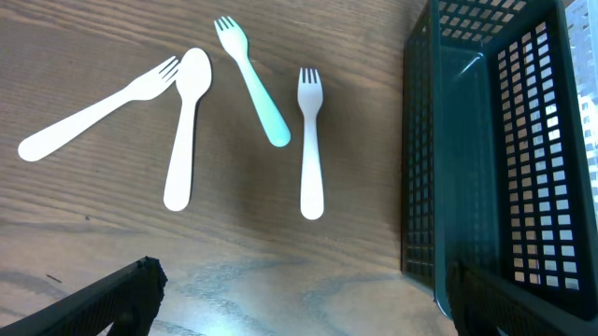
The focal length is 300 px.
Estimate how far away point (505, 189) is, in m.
0.303
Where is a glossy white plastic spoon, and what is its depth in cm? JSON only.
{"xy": [193, 77], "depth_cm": 30.3}
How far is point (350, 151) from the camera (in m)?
0.309
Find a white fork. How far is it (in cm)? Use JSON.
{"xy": [310, 94], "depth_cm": 31.5}
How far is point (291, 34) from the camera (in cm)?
33.4
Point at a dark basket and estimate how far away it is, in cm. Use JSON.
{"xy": [497, 206], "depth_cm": 31.0}
